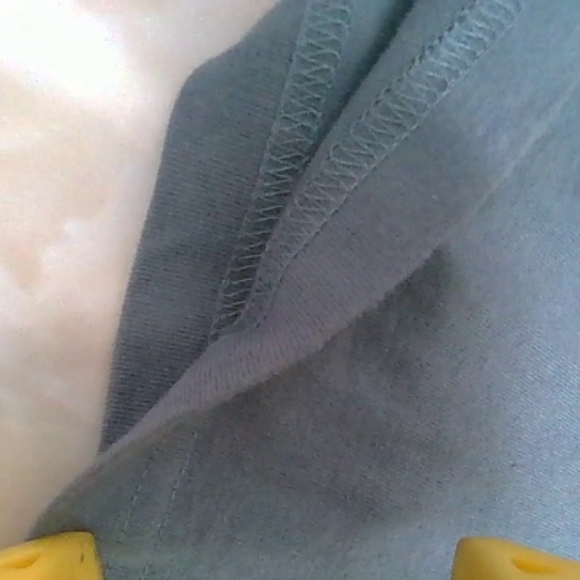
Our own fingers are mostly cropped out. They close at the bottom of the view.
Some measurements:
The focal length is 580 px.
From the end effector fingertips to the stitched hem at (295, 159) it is 6.5 cm.
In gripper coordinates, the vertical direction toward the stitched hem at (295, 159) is up.
